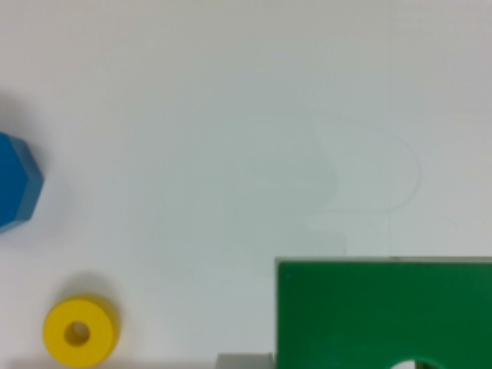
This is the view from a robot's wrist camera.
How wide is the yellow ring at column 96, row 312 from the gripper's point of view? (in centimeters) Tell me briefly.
Probably around 4.6 cm.

